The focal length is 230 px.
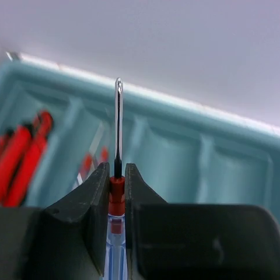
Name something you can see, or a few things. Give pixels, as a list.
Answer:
- red-and-blue screwdriver [118,125]

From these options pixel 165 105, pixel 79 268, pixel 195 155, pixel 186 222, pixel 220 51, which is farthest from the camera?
pixel 195 155

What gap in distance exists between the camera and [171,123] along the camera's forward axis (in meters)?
0.390

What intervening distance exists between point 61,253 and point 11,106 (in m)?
0.418

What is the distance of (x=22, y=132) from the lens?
0.376 metres

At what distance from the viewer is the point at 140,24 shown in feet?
1.055

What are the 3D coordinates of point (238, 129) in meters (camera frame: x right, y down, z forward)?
(0.155, -0.016, 0.369)

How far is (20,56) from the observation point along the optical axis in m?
0.480

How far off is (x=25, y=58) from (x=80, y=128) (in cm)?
22.4

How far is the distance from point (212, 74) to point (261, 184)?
0.667 ft

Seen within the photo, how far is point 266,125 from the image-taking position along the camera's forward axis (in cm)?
47.6

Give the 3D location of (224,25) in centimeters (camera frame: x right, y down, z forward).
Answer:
(10.6, -14.3, 29.2)

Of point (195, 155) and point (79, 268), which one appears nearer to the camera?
point (79, 268)

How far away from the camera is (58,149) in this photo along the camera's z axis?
353 mm

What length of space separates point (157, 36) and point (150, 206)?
34.3cm

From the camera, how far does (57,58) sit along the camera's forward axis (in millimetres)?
451

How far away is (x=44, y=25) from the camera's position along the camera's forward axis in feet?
1.228

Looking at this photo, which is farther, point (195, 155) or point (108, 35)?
point (195, 155)
